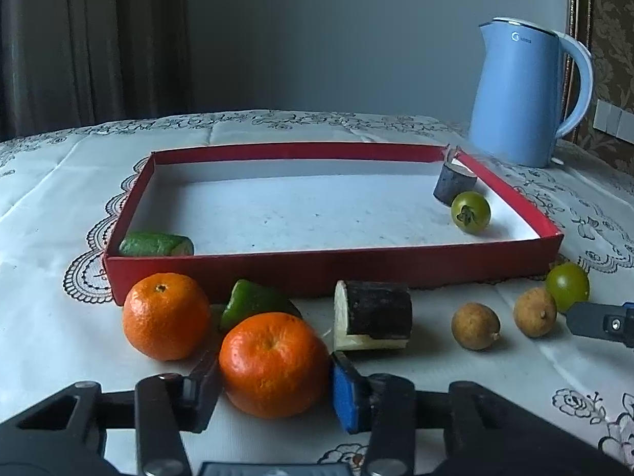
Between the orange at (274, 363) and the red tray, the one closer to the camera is the orange.
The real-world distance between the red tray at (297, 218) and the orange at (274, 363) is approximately eighteen centimetres.
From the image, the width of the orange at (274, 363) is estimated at four centimetres.
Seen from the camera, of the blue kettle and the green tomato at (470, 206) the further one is the blue kettle.
